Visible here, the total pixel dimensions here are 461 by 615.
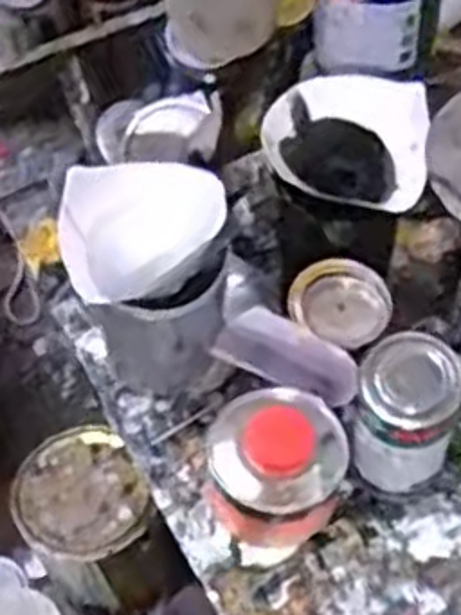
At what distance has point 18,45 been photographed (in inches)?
39.70

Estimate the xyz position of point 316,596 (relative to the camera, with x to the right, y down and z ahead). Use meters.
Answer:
(0.063, 0.214, 0.805)

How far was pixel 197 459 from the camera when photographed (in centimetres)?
86.1

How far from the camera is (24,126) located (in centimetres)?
101.9

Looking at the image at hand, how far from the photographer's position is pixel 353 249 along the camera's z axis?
34.46 inches

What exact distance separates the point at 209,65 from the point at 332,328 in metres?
0.261

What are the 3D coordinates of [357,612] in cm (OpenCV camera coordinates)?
(9.3, 22.5, 79.8)

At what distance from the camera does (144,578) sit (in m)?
1.314

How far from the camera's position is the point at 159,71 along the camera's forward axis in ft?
3.295

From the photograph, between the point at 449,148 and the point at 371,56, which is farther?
the point at 371,56

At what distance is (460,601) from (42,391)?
821mm

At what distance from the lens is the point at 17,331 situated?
1605 millimetres

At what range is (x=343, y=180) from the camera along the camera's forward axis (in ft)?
2.847

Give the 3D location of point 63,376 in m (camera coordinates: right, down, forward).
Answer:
(-0.222, 0.094, 1.509)

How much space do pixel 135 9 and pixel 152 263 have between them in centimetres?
30.6

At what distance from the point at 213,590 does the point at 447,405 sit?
23.1cm

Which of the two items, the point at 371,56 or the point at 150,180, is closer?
the point at 150,180

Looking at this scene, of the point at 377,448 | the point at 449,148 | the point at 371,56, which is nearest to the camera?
the point at 449,148

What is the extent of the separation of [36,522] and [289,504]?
52.4 centimetres

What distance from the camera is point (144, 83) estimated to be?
100.5cm

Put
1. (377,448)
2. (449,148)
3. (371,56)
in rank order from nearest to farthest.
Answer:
(449,148) < (377,448) < (371,56)

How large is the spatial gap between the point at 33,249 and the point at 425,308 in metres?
0.334
